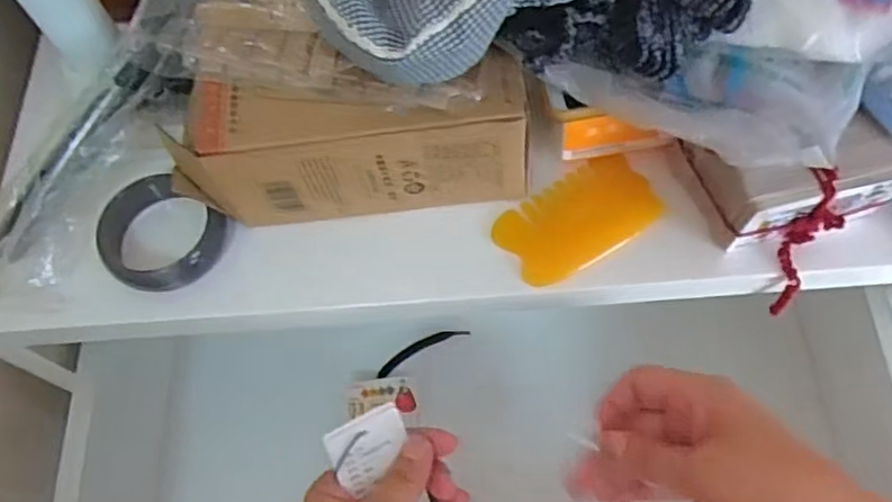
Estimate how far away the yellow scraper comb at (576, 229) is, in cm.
41.2
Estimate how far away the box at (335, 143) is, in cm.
38.1
